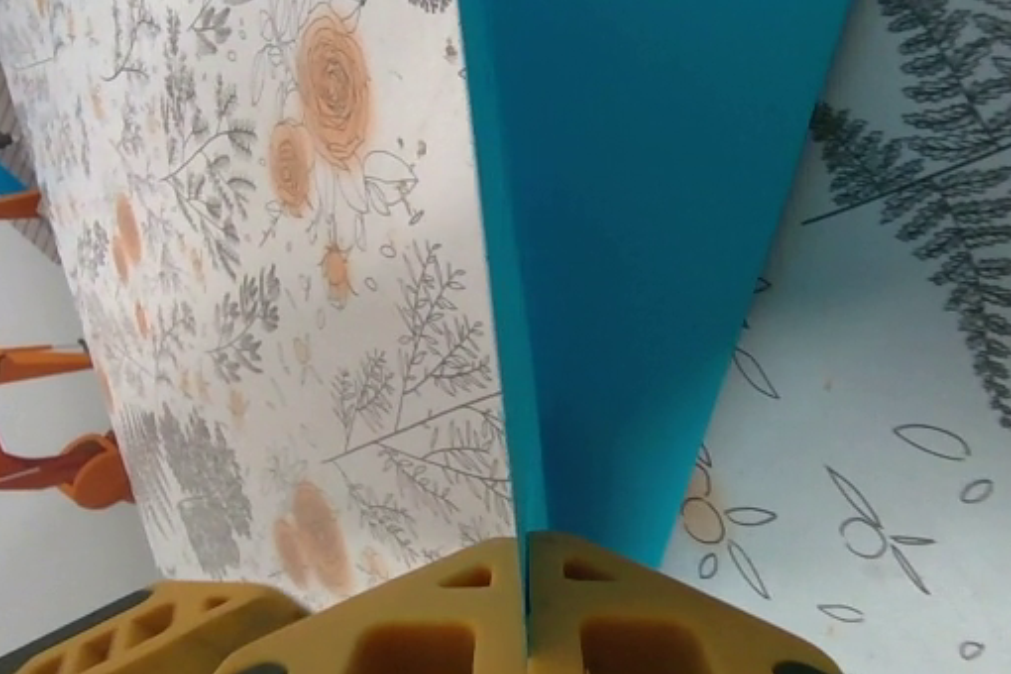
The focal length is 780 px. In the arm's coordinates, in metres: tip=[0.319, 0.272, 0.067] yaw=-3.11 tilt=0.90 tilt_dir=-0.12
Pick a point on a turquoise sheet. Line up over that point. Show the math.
Turquoise sheet: at (661, 115)
Going straight down, the gripper lands at: (785, 435)
Gap right in the image ≈ -0.024 m
Gap up in the image ≈ 0.049 m
Image right, in the arm's axes = (cos(yaw), sin(yaw)) = (cos(-3.11), sin(-3.11)) = (-1.000, -0.032)
Image up, in the arm's axes = (-sin(yaw), cos(yaw)) = (0.032, -1.000)
Move = gap right × image right + gap up × image up = -0.024 × (-1.000, -0.032) + 0.049 × (0.032, -1.000) = (0.026, -0.048) m
New position = tip + move = (0.319, 0.272) + (0.026, -0.048) = (0.345, 0.224) m
Distance to move = √(0.026² + (-0.048)²) = 0.055 m
Already lined up (within 0.02 m)? 0.055 ≥ 0.02, so no
